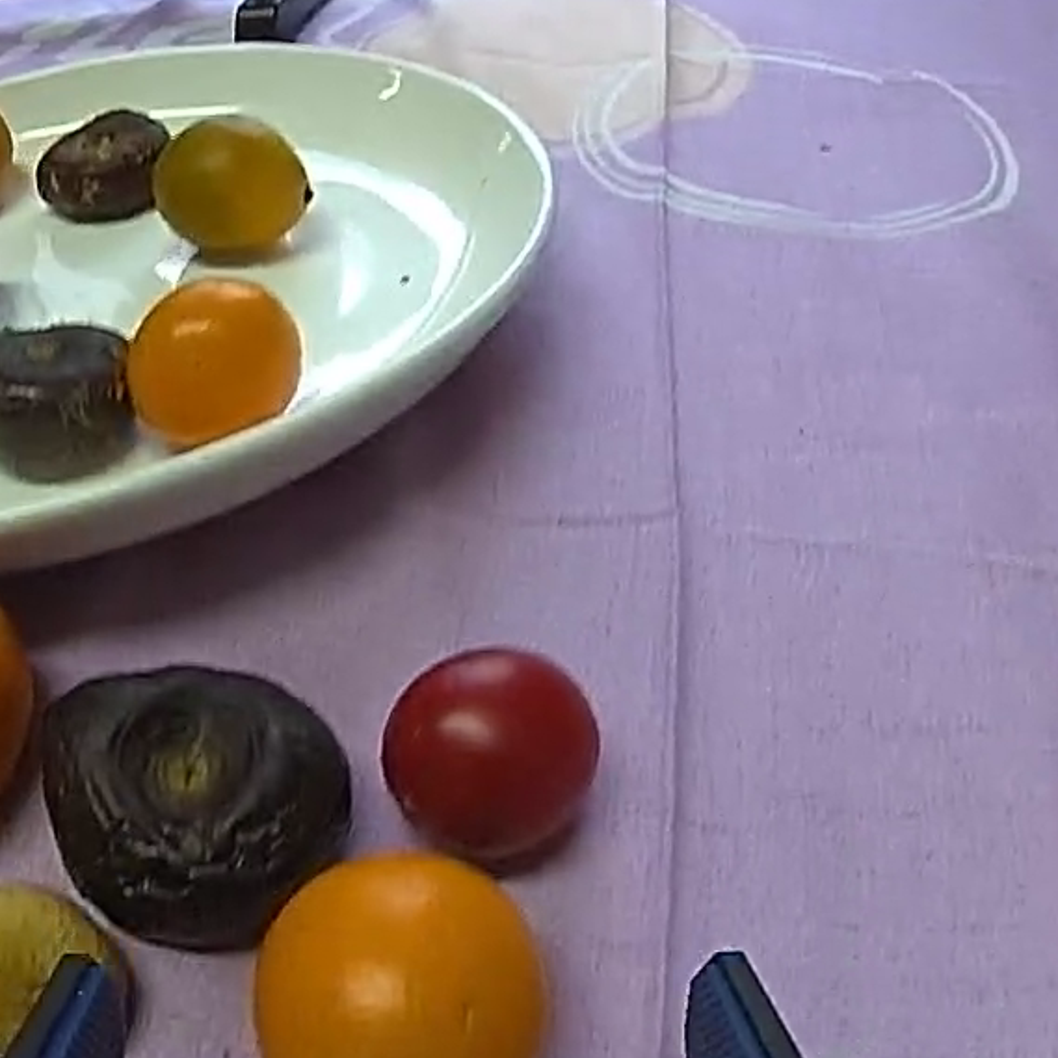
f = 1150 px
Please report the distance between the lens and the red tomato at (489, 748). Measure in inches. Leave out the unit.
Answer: 6.4
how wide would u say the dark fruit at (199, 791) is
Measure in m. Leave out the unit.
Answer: 0.045
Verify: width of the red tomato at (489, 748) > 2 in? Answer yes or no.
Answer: No.
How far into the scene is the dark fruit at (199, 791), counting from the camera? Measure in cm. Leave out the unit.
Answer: 16.3
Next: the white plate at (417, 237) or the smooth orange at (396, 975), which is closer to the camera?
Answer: smooth orange
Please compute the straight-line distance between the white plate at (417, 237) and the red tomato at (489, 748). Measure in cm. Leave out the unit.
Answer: 18.4
